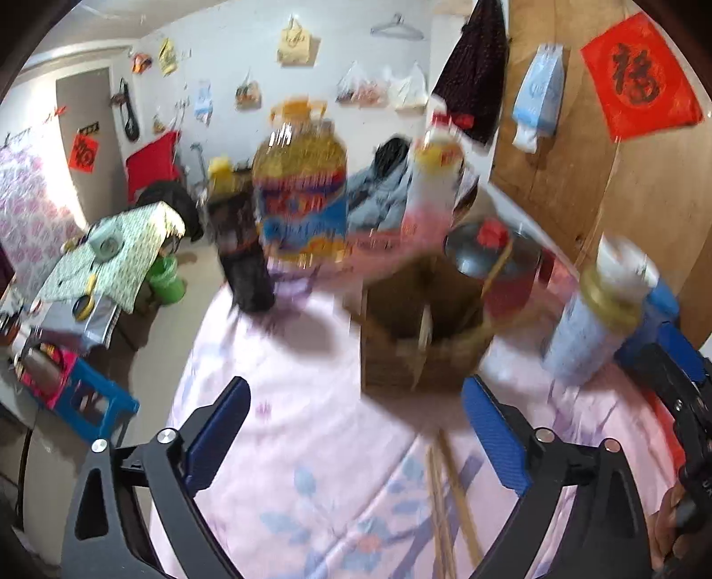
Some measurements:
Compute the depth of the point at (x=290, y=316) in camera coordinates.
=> Approximately 18.4 inches
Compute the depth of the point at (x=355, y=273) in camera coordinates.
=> Approximately 20.7 inches
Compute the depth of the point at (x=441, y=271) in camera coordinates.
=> Approximately 11.1 inches
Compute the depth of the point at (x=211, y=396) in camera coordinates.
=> Approximately 13.6 inches
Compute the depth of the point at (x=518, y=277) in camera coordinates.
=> Approximately 13.7 inches
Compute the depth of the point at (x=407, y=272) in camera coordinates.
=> Approximately 11.3 inches
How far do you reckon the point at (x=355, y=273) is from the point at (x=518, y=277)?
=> Approximately 11.7 inches
